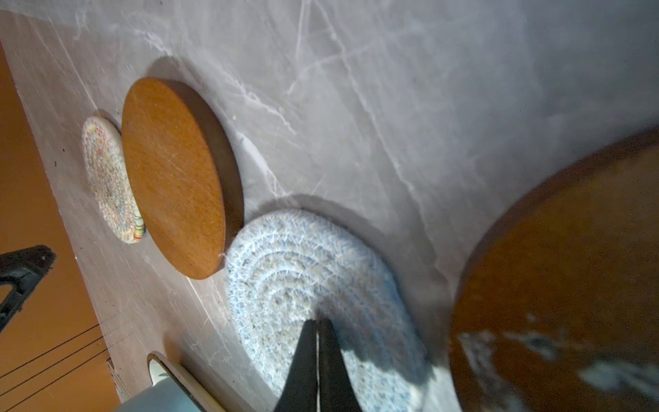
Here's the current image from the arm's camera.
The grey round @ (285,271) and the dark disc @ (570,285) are 3.3 in apart.
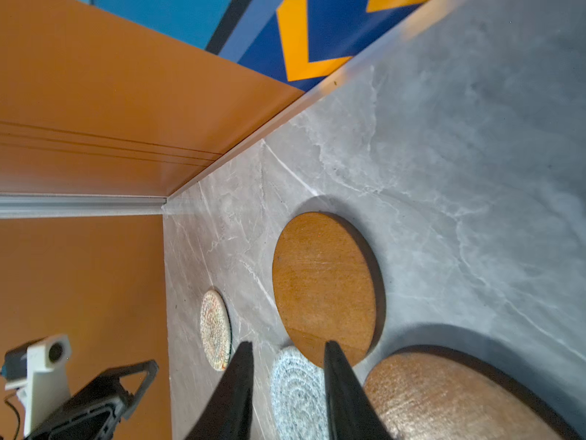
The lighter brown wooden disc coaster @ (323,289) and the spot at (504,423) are 4.2 in apart.
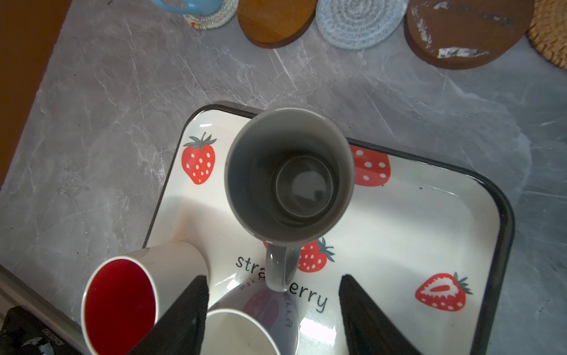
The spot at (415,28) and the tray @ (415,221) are 7.6 in apart.
